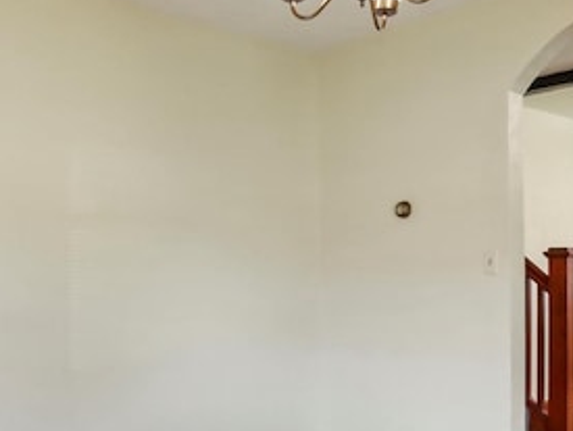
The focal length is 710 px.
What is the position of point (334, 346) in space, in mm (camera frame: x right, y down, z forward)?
(271, 768, 4114)

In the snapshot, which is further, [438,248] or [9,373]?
[438,248]

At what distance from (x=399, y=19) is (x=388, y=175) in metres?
0.80

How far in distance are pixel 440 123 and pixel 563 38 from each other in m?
0.66

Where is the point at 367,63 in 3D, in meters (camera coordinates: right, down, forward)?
(0.44, -0.83, 4.04)

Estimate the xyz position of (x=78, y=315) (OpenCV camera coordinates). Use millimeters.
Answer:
(-956, 460, 3165)

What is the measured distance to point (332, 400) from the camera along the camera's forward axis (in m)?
4.10

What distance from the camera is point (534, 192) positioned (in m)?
6.04

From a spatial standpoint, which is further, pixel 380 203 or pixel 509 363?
pixel 380 203

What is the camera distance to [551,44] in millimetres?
3320

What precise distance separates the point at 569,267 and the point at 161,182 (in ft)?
8.21

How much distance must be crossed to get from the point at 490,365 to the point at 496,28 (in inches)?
62.0

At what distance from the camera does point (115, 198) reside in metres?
3.34

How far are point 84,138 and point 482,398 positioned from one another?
2.23m

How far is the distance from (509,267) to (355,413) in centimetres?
124

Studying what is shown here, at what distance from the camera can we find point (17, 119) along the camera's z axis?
305cm

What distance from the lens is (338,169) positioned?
164 inches

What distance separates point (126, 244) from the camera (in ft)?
11.0

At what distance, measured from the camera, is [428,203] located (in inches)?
146

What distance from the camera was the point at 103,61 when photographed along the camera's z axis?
11.0 ft
